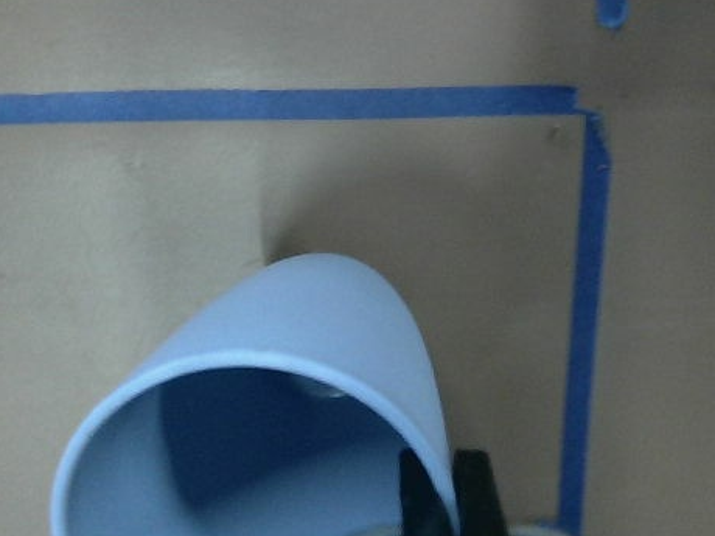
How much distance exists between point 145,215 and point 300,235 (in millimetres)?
53

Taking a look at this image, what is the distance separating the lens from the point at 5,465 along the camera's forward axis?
0.932 feet

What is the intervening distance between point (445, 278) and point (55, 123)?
0.141 metres

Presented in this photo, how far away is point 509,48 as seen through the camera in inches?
8.97

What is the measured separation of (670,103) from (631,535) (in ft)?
0.555

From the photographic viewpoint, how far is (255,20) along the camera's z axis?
0.228 meters

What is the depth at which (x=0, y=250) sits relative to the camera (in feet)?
0.841

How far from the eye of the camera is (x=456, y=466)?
0.151 metres

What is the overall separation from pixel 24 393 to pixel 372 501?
5.83 inches

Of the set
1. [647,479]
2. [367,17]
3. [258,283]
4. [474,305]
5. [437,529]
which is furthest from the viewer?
[647,479]

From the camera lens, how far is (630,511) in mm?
282

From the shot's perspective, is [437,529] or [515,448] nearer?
[437,529]

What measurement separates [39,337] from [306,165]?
0.116 m

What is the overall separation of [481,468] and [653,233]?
135mm

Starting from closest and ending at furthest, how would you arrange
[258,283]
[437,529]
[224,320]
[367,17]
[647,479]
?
1. [437,529]
2. [224,320]
3. [258,283]
4. [367,17]
5. [647,479]

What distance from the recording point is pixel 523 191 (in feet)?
0.796

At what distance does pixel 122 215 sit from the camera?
0.823 feet

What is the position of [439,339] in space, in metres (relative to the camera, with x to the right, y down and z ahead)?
(0.030, 0.026, 0.262)

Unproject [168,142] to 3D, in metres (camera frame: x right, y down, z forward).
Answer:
(-0.063, -0.042, 0.242)

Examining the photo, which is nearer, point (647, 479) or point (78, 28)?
point (78, 28)

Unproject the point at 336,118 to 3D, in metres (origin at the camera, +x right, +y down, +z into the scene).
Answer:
(-0.007, -0.050, 0.237)

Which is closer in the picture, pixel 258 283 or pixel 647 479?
pixel 258 283

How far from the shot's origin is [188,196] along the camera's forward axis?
0.813ft
